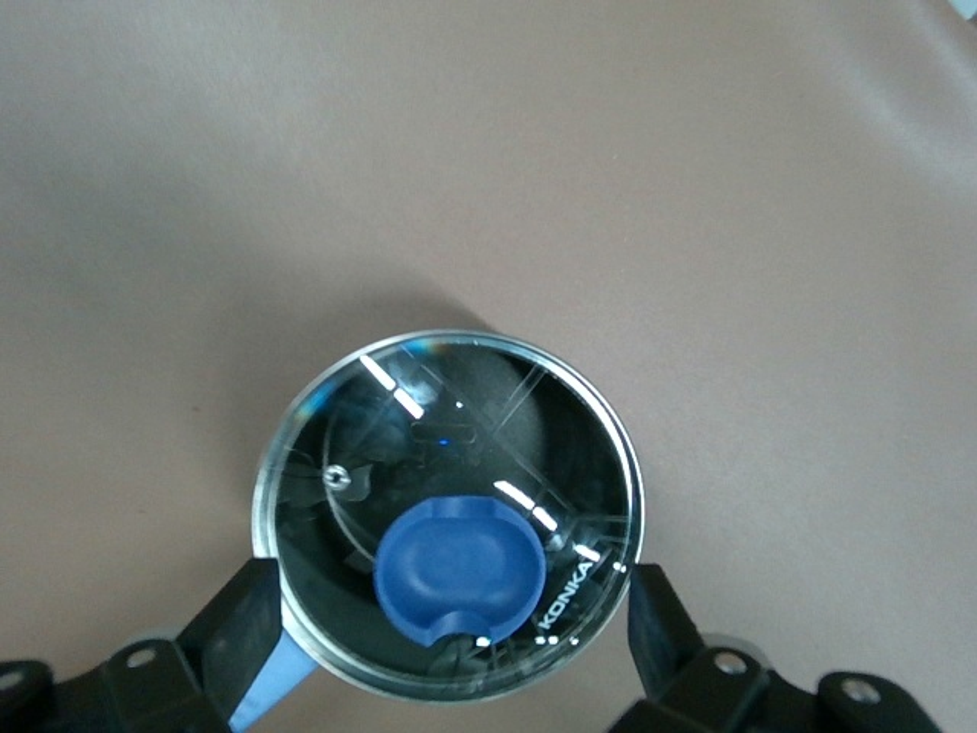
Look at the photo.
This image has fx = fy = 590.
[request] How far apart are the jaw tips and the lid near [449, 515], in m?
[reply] 0.047 m
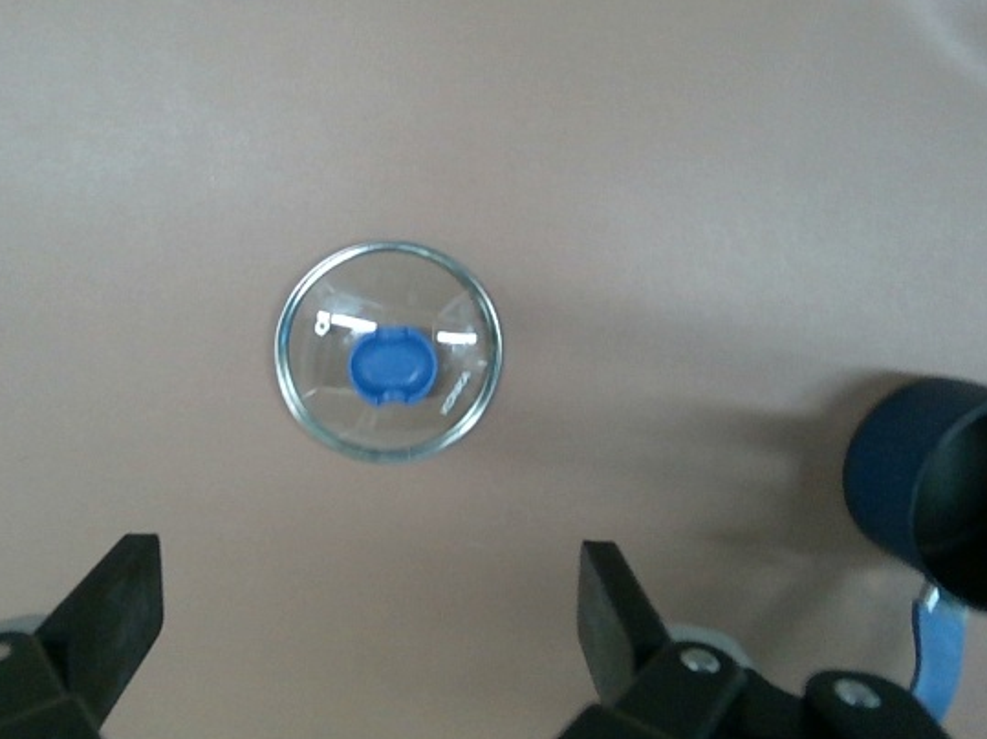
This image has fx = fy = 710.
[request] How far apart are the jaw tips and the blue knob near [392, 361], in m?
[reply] 0.331 m
